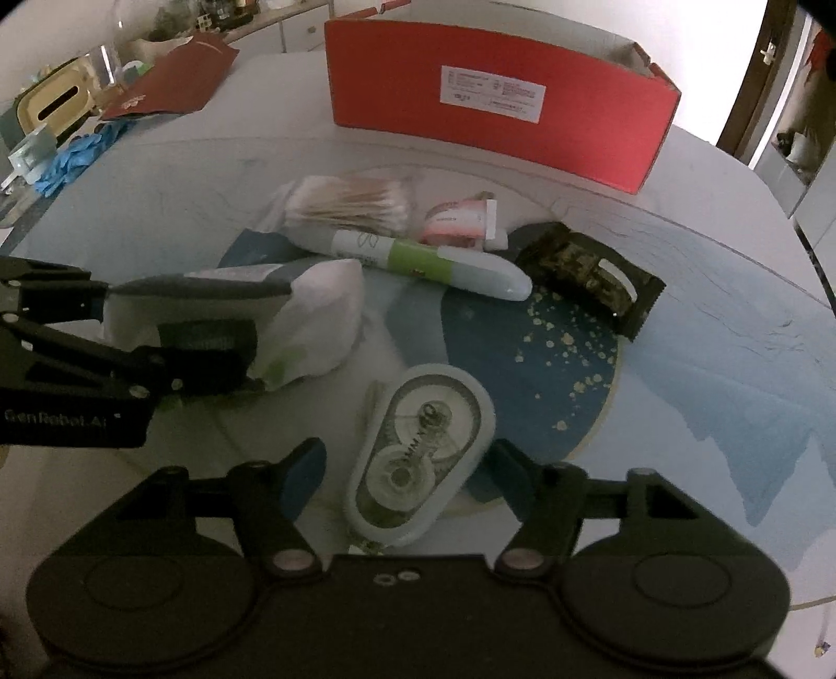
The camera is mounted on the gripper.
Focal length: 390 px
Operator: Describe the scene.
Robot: Small items, including a correction tape, a pack of cotton swabs, a white and green marker-like tube and a dark wrapped packet, lie on a table with a blue and white pattern. An open red box stands behind them, and a second black gripper reaches in from the left by a white plastic package. The camera's own black gripper is at the bottom of the view.
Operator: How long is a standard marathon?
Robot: About 42.2 kilometres
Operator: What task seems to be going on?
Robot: Picking up small items from a table
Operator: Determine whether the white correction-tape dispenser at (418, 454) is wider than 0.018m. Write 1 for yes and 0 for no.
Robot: 1
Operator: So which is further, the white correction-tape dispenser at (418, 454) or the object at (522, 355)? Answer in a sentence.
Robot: Ranking the white correction-tape dispenser at (418, 454) and the object at (522, 355) by depth, the farther comes out as the object at (522, 355).
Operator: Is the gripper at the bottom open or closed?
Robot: The gripper at the bottom is open.
